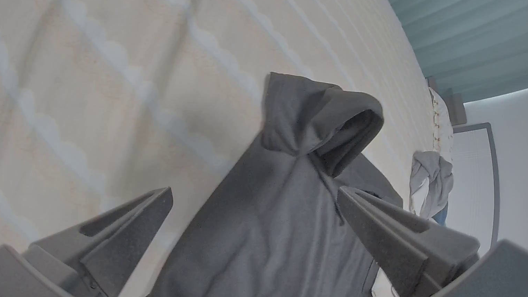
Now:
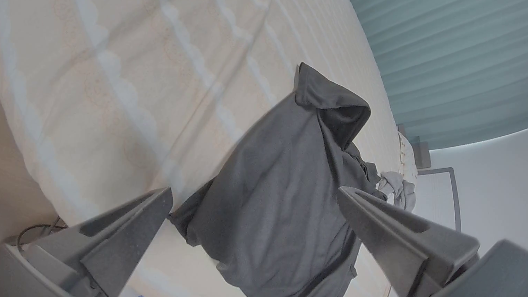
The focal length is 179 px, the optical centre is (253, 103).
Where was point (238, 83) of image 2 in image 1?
[148, 168]
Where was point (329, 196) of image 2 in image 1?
[337, 238]
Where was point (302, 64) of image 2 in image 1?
[272, 76]
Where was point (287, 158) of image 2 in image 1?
[257, 236]
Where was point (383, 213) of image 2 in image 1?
on the gripper
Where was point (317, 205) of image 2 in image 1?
[318, 257]
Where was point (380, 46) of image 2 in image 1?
out of view
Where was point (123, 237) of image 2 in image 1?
on the gripper
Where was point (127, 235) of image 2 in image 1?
on the gripper
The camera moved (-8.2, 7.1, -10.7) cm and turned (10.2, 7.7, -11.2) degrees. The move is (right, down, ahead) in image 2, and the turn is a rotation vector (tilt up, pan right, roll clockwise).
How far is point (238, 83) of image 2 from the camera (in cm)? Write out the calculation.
Same point in image 1: (148, 168)
Lens distortion: too large to triangulate
Estimated depth ≈ 20.1 cm
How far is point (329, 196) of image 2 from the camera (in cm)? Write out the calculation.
Same point in image 1: (337, 238)
Lens distortion: too large to triangulate
Estimated depth ≈ 27.6 cm
